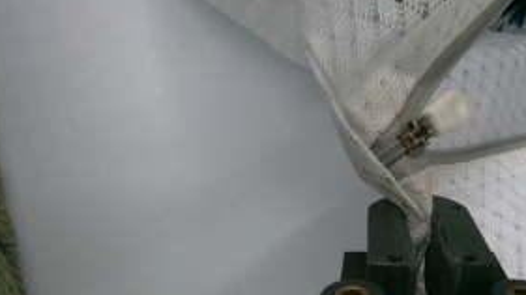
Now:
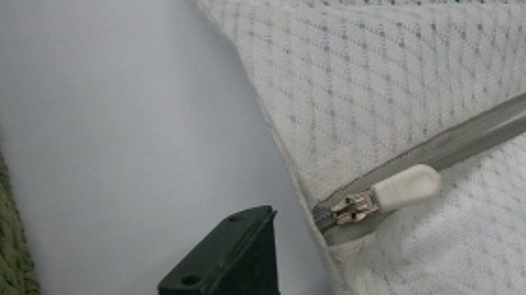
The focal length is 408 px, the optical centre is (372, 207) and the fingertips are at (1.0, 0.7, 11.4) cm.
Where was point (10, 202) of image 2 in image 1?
[15, 281]
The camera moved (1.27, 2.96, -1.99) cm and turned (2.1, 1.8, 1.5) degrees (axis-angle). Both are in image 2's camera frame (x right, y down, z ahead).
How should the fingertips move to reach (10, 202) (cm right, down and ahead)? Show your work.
Same point in image 1: (15, 281)
Lens distortion: small
With the camera's turn undone = (15, 281) rotated by (-2.1, -1.8, -1.5) degrees = (-9, 309)
Shift in y = 309 - 202 = 107 px
Pixels from centre = 309 - 207 = 102 px
Depth = (focal length * move down - pixels from centre * move ahead) / shift = (408 * 2.96 - 102 * (-1.99)) / 107 = (1207.68 - (-202.98)) / 107 = 1410.66 / 107 = 13.2 cm
Right of the camera ~ -11.9 cm
Down from the camera ~ -0.2 cm
From the fingertips = (right, down, depth) - fingertips = (-11.9, -0.2, 13.2) - (1.0, 0.7, 11.4) = (-12.9, -0.9, 1.8) cm
Between the fingers? no
